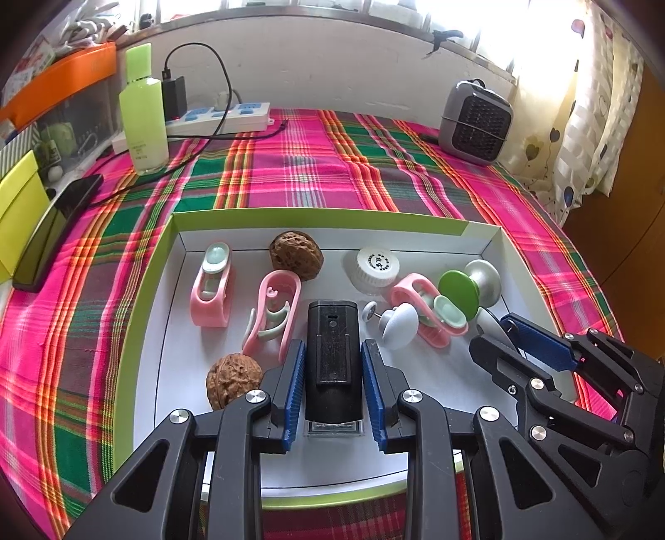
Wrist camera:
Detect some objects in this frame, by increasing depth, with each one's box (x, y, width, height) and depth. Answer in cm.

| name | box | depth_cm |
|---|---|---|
| brown walnut | [206, 353, 57, 57] | 9.5 |
| shallow white box | [114, 209, 442, 299] | 11.3 |
| pink plastic clip | [190, 246, 44, 82] | 11.6 |
| pink plastic clip | [242, 270, 59, 93] | 12.0 |
| white plastic knob | [379, 303, 40, 47] | 12.2 |
| brown walnut | [269, 231, 55, 50] | 13.7 |
| pink plastic clip | [390, 273, 78, 75] | 13.8 |
| white bottle cap | [354, 247, 45, 40] | 14.7 |
| black power adapter | [162, 69, 25, 52] | 24.2 |
| white power strip | [112, 103, 162, 50] | 27.7 |
| gray portable heater | [438, 81, 74, 83] | 28.6 |

